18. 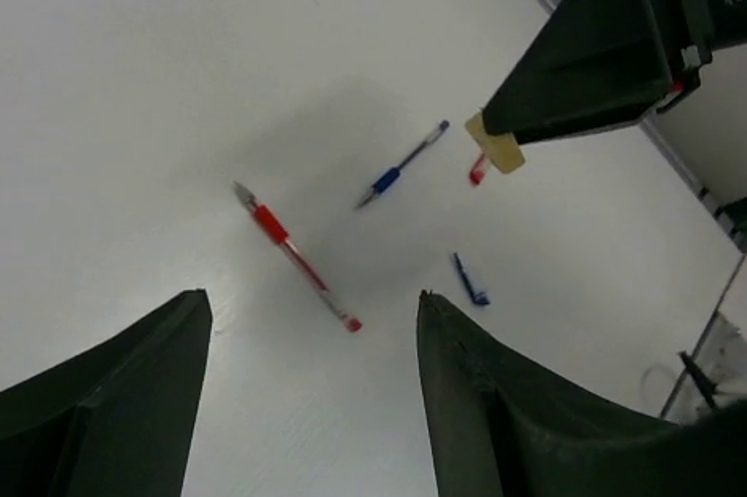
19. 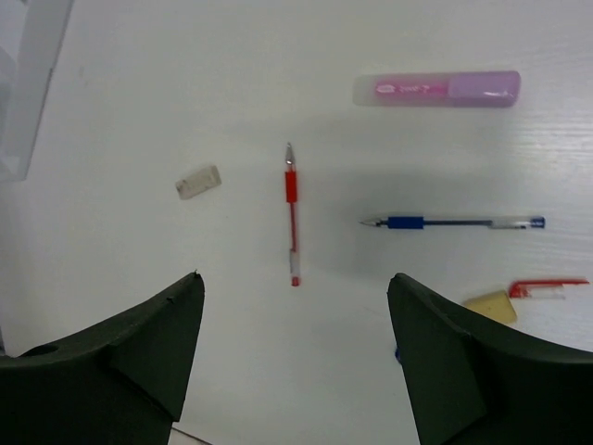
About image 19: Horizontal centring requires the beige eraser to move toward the left.
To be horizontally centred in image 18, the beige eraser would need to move left.
